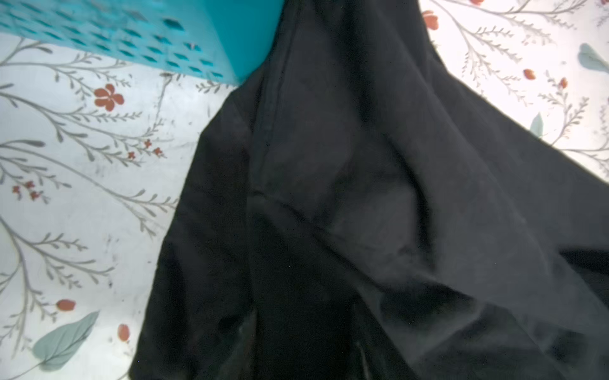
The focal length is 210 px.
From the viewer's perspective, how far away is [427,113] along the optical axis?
0.089 meters

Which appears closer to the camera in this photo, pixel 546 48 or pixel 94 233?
pixel 94 233

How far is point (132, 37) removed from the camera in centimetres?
8.2

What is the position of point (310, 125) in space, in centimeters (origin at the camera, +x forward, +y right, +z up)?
(9.4, 0.3, 2.7)

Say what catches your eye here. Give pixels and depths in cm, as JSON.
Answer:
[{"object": "black t-shirt", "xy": [362, 197], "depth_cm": 9.7}, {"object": "teal basket", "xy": [132, 32], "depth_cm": 7.9}]

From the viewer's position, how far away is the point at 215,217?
0.107 meters

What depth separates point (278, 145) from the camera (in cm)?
9.1

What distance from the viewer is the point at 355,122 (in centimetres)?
9.9

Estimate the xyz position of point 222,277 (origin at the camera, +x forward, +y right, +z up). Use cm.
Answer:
(10.8, -4.2, -4.1)

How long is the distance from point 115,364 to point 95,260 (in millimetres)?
50

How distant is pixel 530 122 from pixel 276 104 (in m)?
0.176

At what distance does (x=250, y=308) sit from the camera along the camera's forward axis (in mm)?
87

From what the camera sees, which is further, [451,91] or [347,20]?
[451,91]

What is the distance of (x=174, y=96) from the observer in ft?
0.398

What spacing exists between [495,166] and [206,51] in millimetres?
151

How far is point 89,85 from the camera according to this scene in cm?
11.7

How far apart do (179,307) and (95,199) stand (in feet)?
0.230

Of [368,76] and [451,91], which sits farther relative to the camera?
[451,91]
